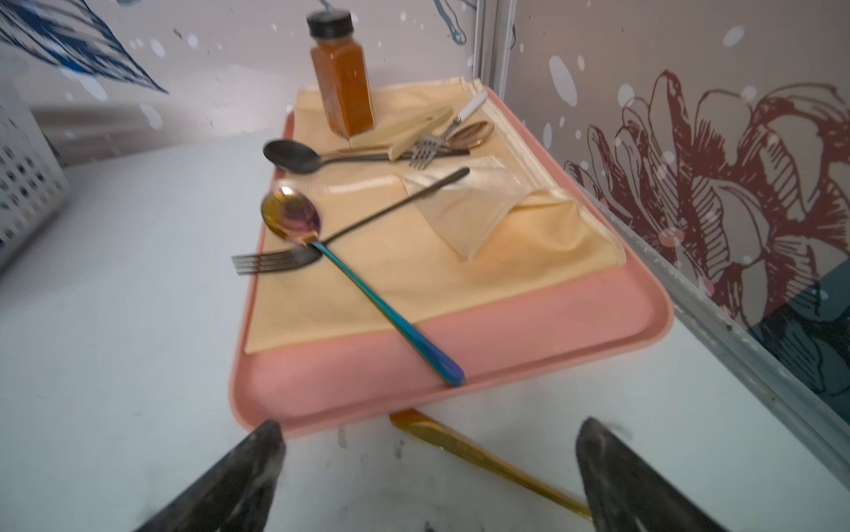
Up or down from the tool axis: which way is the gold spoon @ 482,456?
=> Go down.
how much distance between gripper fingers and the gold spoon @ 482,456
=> Close to 0.075 m.
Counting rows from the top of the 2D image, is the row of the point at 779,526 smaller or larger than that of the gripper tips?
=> The row number is larger for the point at 779,526.
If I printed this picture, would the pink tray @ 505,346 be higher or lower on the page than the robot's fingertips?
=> The pink tray @ 505,346 is higher in the picture.
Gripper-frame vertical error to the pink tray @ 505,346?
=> It's 0.039 m down.
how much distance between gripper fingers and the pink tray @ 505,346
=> Close to 0.106 m.
